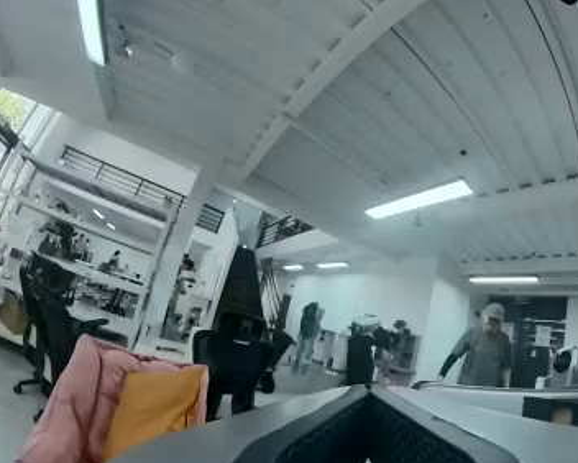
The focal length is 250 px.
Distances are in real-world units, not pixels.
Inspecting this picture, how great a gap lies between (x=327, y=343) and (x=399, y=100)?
425.0 cm

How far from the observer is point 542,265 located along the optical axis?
2379 mm

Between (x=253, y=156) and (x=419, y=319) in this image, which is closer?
(x=253, y=156)

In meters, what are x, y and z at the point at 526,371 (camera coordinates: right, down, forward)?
(4.225, 2.589, 2.718)

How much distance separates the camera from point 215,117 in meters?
2.529

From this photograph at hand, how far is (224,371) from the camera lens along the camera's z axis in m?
1.306

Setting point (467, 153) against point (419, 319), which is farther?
point (419, 319)

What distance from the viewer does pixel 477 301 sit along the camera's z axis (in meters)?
3.771

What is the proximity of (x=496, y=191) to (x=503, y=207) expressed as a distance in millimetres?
185

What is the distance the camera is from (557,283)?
234.9 cm

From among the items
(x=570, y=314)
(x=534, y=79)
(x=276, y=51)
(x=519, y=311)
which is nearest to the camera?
(x=534, y=79)

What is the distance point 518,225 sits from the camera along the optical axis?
83.32 inches

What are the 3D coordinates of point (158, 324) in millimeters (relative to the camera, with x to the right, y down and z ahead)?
(-1494, 974, 2655)

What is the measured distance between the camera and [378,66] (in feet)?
4.631

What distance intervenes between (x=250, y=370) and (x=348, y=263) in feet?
12.196

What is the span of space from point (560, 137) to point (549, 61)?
2.147 feet

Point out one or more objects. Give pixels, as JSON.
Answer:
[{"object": "pillow", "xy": [150, 407]}]

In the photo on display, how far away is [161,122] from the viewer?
2883 millimetres
